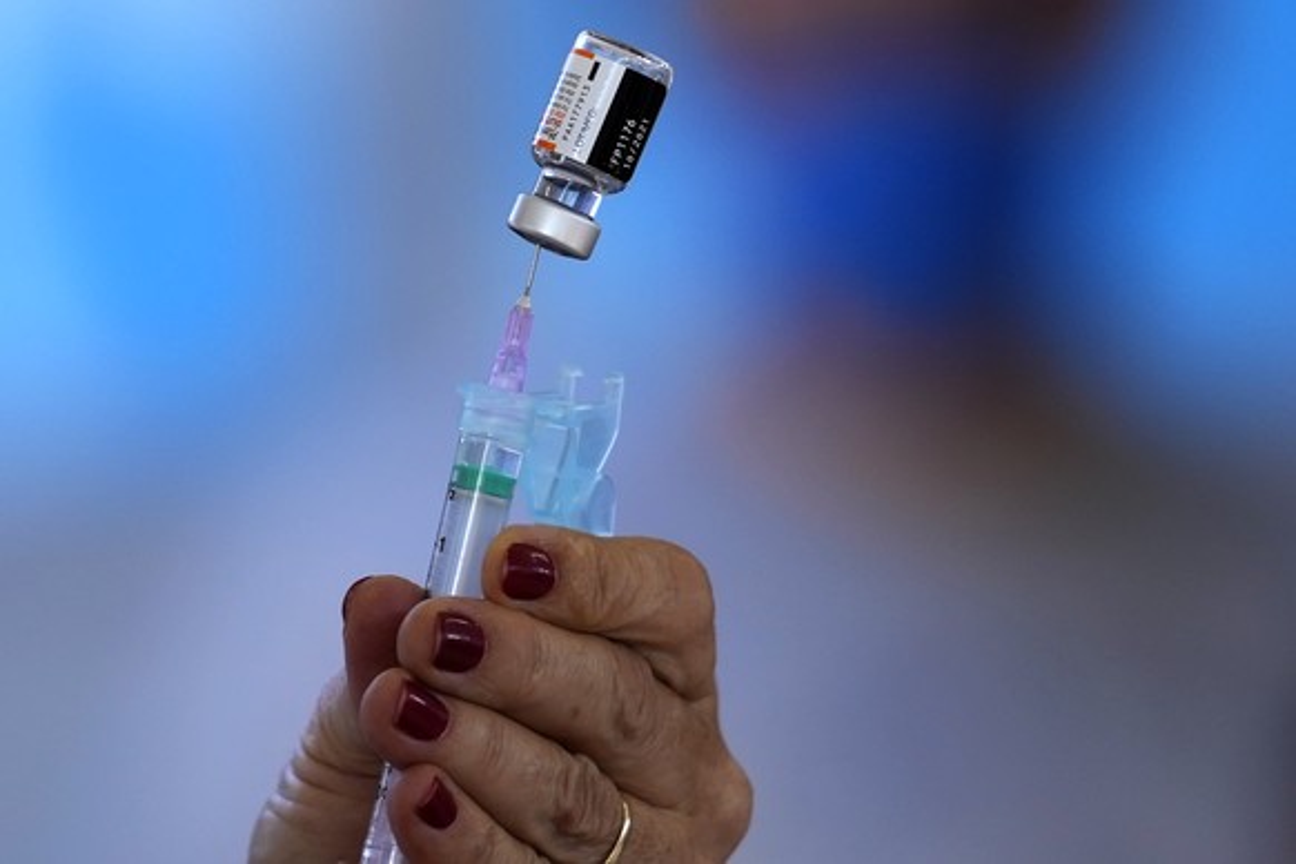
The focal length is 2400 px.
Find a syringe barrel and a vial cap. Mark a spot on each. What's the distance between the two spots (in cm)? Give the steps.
Syringe barrel: at (473, 513), depth ≈ 37.9 cm
Vial cap: at (553, 226), depth ≈ 37.5 cm
Gap in the image plane ≈ 4.7 cm
Depth gap = 37.9 − 37.5 = 0.4 cm
Total distance = √(gap in the image plane² + depth gap²) = √(4.7² + 0.4²) = 4.7 cm
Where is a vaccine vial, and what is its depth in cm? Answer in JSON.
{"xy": [588, 141], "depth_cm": 37.2}
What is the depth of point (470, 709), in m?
0.380
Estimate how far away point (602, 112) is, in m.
0.372
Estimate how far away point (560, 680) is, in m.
0.388
